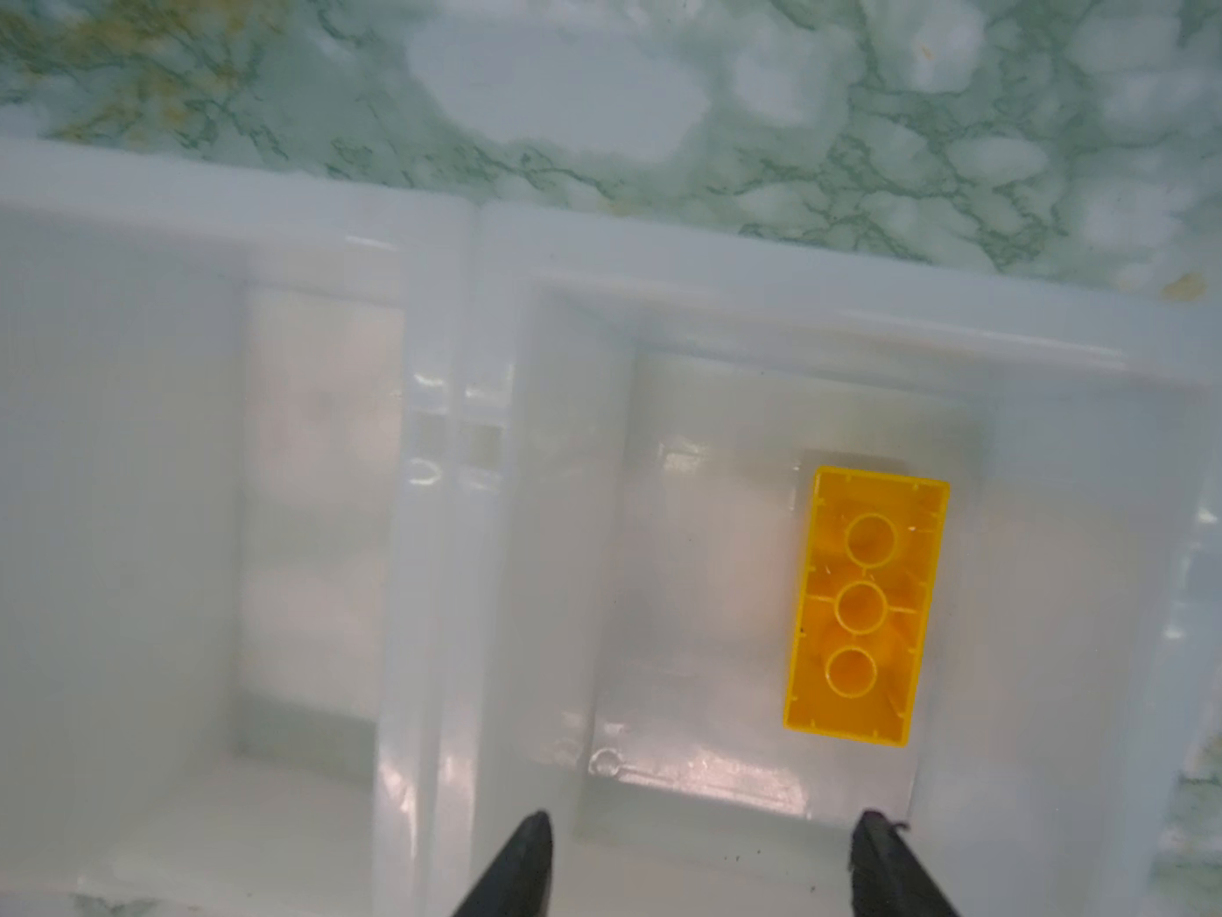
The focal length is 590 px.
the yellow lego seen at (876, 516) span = 63 mm.
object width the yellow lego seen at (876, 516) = 31 mm.
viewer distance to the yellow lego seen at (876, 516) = 142 mm.
